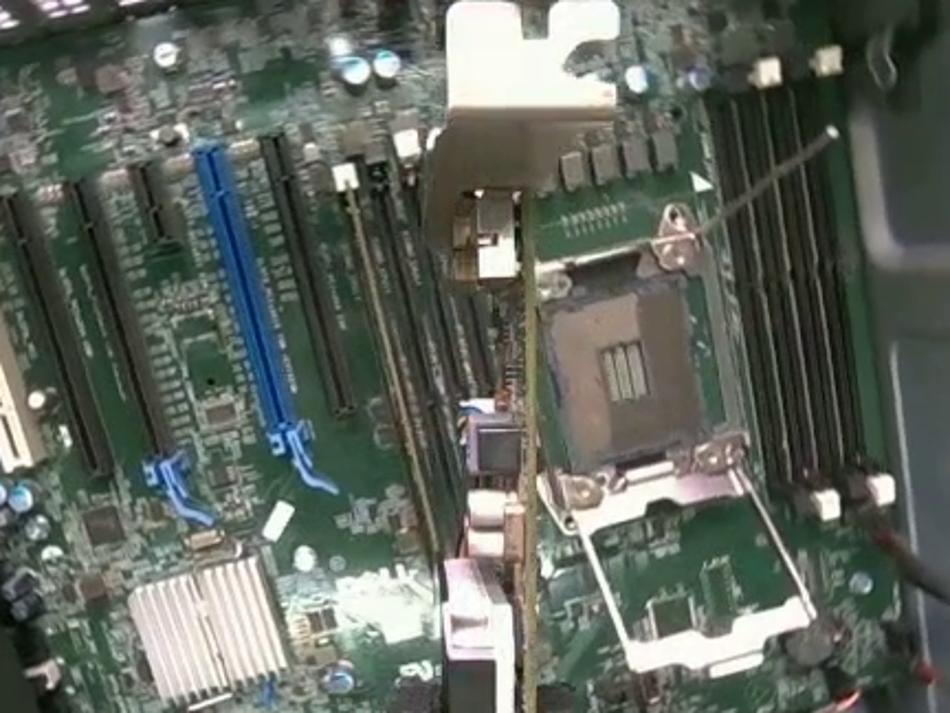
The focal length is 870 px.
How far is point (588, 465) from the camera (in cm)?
29.8
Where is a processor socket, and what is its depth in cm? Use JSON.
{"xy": [623, 373], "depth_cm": 29.7}
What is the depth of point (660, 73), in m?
0.280
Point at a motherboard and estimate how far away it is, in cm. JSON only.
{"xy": [238, 463], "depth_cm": 28.8}
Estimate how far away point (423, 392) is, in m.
0.287
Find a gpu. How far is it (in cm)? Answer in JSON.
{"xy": [478, 656], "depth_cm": 13.6}
